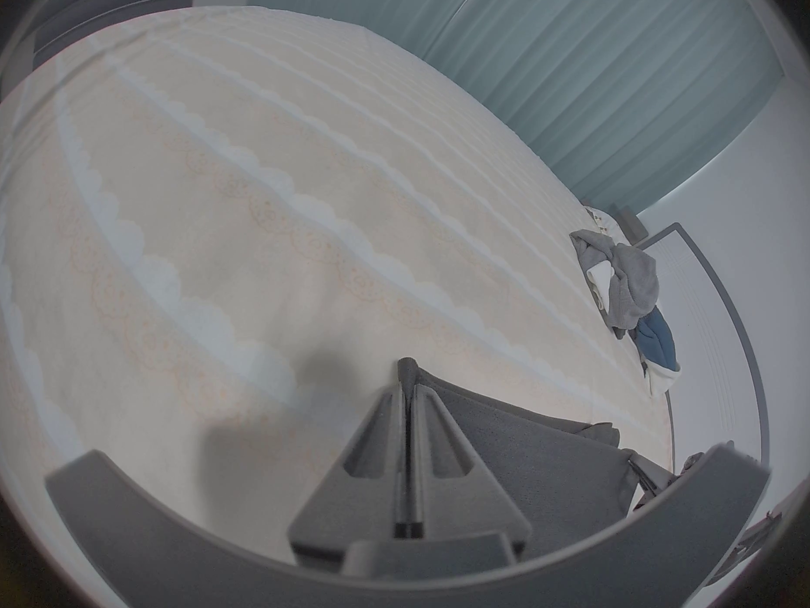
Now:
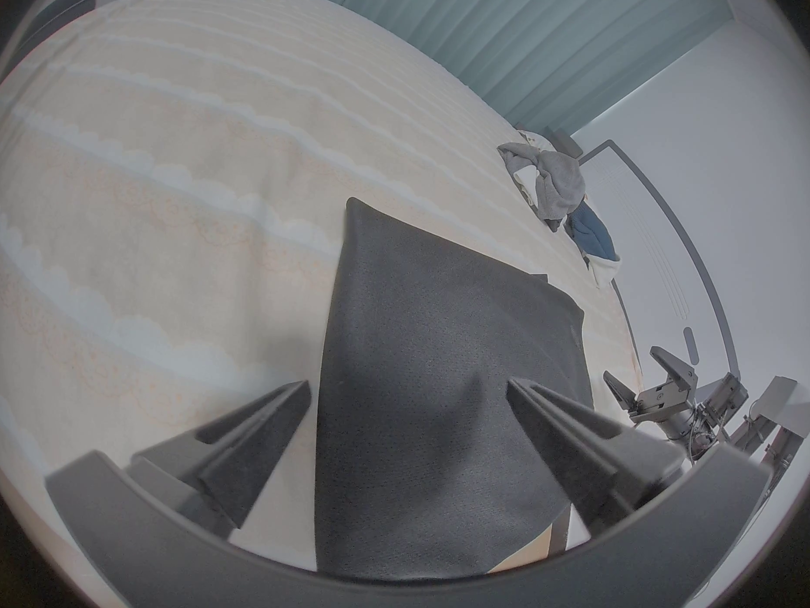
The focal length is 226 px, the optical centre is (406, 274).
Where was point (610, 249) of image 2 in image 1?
[672, 356]
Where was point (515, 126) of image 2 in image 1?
[583, 202]
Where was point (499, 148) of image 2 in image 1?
[572, 235]
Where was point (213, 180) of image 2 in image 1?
[207, 299]
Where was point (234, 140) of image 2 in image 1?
[252, 230]
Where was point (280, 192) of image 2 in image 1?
[296, 334]
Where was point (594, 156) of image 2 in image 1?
[660, 240]
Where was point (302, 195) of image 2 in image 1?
[328, 340]
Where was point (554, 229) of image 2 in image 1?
[620, 336]
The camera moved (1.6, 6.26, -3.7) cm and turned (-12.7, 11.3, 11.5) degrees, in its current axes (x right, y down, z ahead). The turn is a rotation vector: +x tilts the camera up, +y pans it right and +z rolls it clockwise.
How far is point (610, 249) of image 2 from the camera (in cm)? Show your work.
In image 1: (672, 356)
Lens distortion: too large to triangulate
Depth by eye ≈ 52.9 cm
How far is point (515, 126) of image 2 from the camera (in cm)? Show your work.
In image 1: (583, 202)
Lens distortion: too large to triangulate
Depth by eye ≈ 134.9 cm
